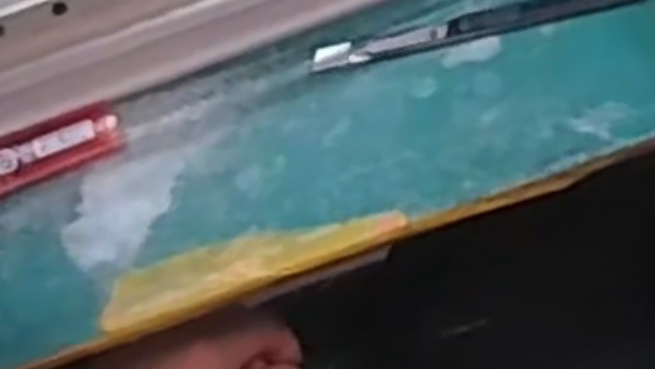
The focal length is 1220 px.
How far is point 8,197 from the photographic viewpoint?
0.518 metres

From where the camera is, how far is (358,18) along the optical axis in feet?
1.787

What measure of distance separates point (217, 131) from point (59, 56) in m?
0.077

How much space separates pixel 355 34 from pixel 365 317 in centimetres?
26.8

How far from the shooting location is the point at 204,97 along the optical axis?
53.5cm

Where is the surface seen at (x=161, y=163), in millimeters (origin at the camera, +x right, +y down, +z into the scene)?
(-71, -9, 527)

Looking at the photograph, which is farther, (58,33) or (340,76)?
(340,76)

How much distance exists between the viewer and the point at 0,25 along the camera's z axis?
1.535ft

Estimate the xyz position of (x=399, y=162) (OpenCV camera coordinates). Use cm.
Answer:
(3.1, -1.0, 52.7)

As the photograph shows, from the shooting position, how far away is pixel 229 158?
52.8 centimetres

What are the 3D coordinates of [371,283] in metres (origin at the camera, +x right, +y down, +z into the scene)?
(0.028, 0.063, 0.767)

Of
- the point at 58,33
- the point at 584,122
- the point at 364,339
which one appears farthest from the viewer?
the point at 364,339

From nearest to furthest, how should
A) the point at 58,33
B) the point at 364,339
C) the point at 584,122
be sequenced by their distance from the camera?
the point at 58,33, the point at 584,122, the point at 364,339

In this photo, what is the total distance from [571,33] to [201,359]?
8.98 inches

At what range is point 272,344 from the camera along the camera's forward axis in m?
0.633

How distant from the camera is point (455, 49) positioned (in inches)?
21.22

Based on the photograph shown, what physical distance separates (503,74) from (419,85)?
37 millimetres

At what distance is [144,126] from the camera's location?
528mm

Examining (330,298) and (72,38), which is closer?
(72,38)

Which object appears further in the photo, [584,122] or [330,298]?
[330,298]

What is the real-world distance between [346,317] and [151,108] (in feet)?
0.910

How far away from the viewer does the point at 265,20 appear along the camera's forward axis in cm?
53.2

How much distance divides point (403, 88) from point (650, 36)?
0.367 feet
